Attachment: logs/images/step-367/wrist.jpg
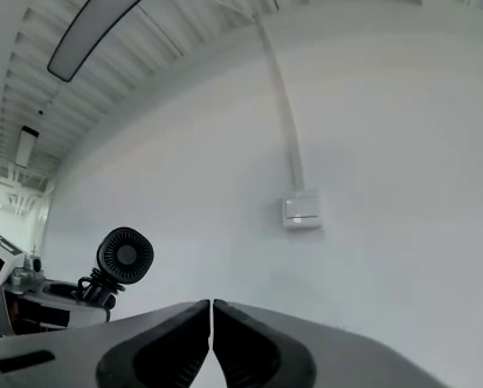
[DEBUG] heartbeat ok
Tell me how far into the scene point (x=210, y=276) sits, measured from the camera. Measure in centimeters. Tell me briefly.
49.2 cm.
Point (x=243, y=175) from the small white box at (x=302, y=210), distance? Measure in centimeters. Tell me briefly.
Close to 22.4 cm.
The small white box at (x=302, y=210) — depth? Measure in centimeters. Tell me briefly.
Somewhere near 41.5 cm.
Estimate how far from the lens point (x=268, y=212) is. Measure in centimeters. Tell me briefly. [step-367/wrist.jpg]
Estimated at 49.2 cm.
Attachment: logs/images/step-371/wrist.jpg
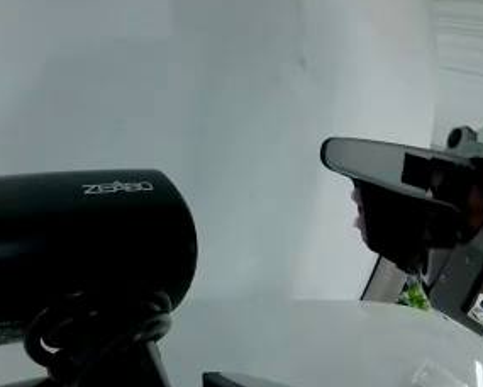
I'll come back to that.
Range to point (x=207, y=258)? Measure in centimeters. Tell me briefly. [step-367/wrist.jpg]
51.4 cm, roughly.
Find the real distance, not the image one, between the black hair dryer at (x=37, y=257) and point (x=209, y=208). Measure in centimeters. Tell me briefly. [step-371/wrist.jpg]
Roughly 22.5 cm.
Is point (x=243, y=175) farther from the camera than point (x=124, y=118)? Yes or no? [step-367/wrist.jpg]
no
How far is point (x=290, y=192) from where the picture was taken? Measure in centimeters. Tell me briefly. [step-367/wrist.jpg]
It's roughly 48.5 cm from the lens.
